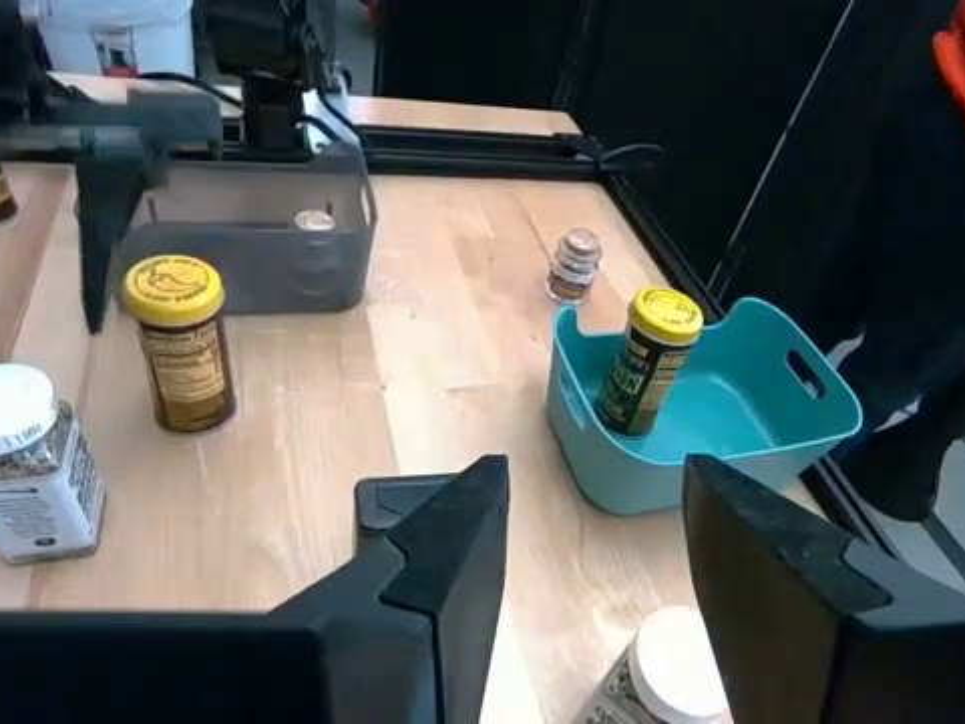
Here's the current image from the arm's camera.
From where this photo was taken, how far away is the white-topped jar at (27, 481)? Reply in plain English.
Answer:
It's roughly 29.2 centimetres from the lens.
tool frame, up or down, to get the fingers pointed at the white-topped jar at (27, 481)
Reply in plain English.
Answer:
You'd move down.
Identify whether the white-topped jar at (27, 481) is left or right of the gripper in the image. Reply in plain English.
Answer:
That's left.
